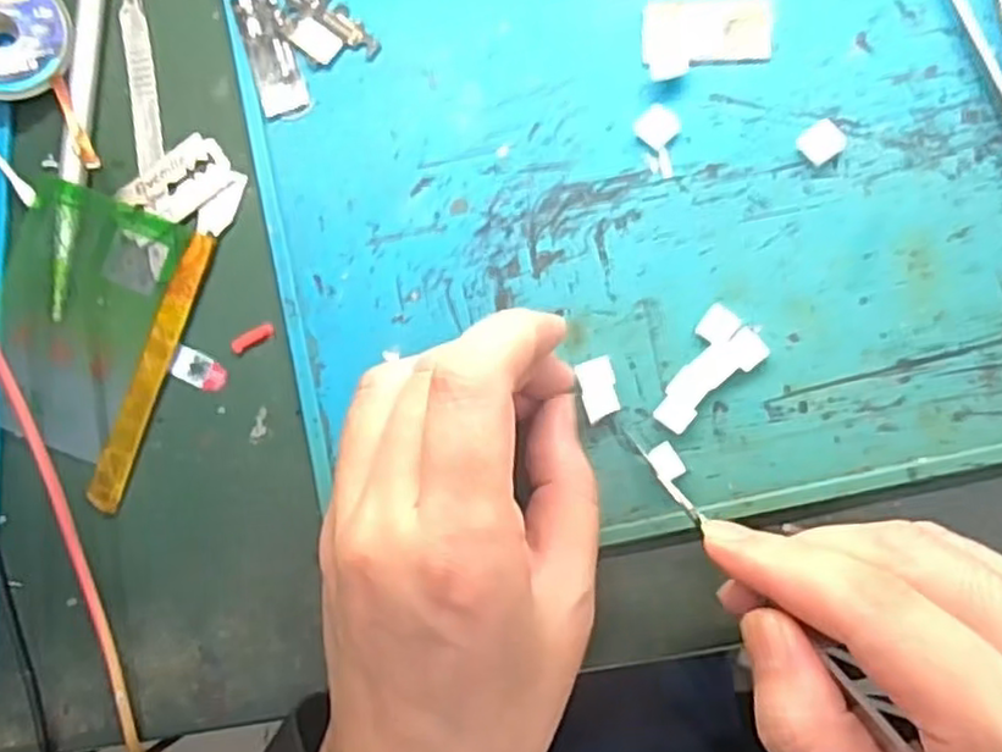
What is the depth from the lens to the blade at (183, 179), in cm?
27.8
